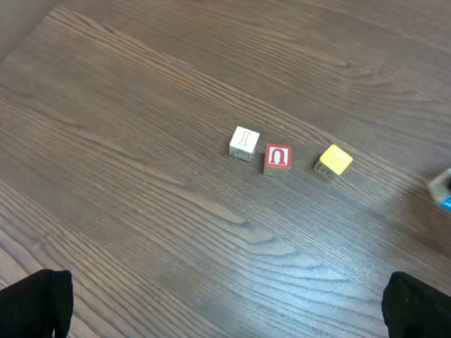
If the cream-white cube at <242, 145> and the yellow block at <336, 160> swapped places, on which side of the cream-white cube at <242, 145> would the yellow block at <336, 160> then be in the image, left or right?
left

Looking from the camera, where would a wedge on the cream-white cube at <242, 145> stop it from drifting sideways into the yellow block at <336, 160>, right or left?
right

